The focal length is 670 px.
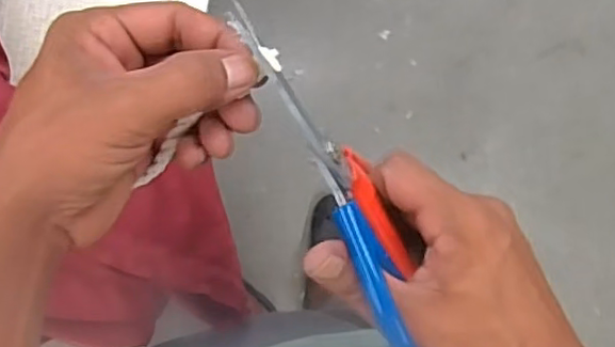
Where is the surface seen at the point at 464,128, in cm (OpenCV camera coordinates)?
(27.5, -7.6, 130.8)

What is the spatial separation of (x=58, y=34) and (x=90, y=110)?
0.042 m

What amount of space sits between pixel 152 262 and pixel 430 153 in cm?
91.9

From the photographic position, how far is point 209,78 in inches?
10.15

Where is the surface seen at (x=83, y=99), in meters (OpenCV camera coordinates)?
(-0.086, -0.028, 0.248)

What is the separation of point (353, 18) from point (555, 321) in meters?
1.002

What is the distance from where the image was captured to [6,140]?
248 mm

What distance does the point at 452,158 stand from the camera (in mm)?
1308

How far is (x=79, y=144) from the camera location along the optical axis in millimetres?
245

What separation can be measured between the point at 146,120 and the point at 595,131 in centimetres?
126.1

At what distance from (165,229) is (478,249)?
0.212 m

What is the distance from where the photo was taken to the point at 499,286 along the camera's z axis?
30.7 cm

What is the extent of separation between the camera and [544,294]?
0.324 metres

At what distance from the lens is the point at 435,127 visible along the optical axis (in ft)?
4.273

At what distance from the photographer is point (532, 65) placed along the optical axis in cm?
134.0

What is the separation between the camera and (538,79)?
4.401 feet

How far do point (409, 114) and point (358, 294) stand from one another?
1017 mm

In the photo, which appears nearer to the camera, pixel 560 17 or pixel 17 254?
pixel 17 254

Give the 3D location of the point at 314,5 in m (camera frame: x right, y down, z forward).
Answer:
(0.004, -0.287, 1.225)
